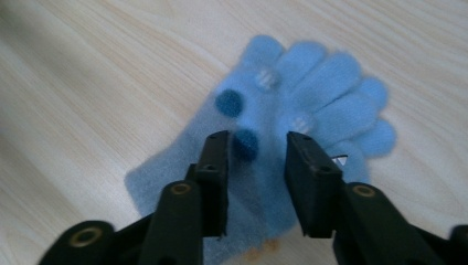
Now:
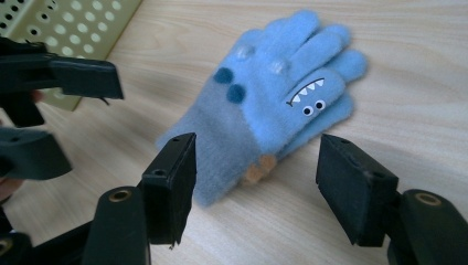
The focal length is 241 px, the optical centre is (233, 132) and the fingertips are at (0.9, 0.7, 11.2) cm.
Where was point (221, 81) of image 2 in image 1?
[226, 111]
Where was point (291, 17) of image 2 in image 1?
[333, 56]
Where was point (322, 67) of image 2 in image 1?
[348, 140]
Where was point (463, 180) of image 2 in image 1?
out of view
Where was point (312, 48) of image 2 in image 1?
[344, 111]
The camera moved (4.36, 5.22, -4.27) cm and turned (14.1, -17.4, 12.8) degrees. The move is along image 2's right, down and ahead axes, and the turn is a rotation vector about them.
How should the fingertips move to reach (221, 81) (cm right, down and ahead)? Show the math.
Same point in image 1: (226, 111)
Lens distortion: small
Without the rotation = (226, 111) rotated by (-14.1, 17.4, -12.8) degrees = (303, 165)
Parallax in y = 165 - 81 = 84 px
Pixels from centre = 165 - 132 = 33 px
Depth = (focal length * move down - pixels from centre * move ahead) / parallax = (241 * 5.22 - 33 * (-4.27)) / 84 = (1258.02 - (-140.91)) / 84 = 1398.93 / 84 = 16.7 cm
Right of the camera = (x - centre x) * depth / focal length = (221 - 233) * 16.7 / 241 = -0.8 cm
Down from the camera = (y - centre y) * depth / focal length = (81 - 132) * 16.7 / 241 = -3.5 cm
From the fingertips = (right, down, depth) - fingertips = (-0.8, -3.5, 16.7) - (0.9, 0.7, 11.2) = (-1.7, -4.2, 5.5) cm
Between the fingers? no
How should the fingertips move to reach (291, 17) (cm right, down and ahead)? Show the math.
Same point in image 1: (333, 56)
Lens distortion: small
Without the rotation = (333, 56) rotated by (-14.1, 17.4, -12.8) degrees = (407, 79)
Parallax in x = 407 - 291 = 116 px
Pixels from centre = 407 - 233 = 174 px
Depth = (focal length * move right - pixels from centre * move ahead) / parallax = (241 * 4.36 - 174 * (-4.27)) / 116 = (1050.76 - (-742.98)) / 116 = 1793.74 / 116 = 15.5 cm
Right of the camera = (x - centre x) * depth / focal length = (291 - 233) * 15.5 / 241 = 3.7 cm
Down from the camera = (y - centre y) * depth / focal length = (17 - 132) * 15.5 / 241 = -7.4 cm
From the fingertips = (right, down, depth) - fingertips = (3.7, -7.4, 15.5) - (0.9, 0.7, 11.2) = (2.8, -8.1, 4.3) cm
Between the fingers? no
